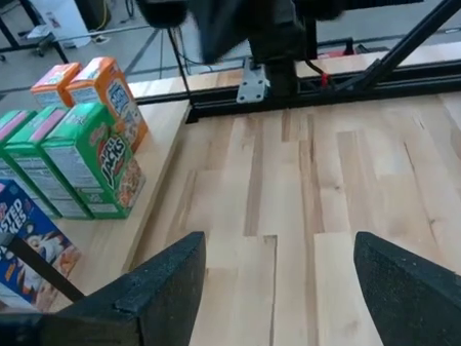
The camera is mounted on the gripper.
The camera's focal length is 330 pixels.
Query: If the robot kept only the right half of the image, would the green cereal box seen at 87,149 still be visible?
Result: No
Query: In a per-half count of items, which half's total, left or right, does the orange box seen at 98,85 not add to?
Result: Right
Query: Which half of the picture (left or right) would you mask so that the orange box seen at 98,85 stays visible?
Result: Right
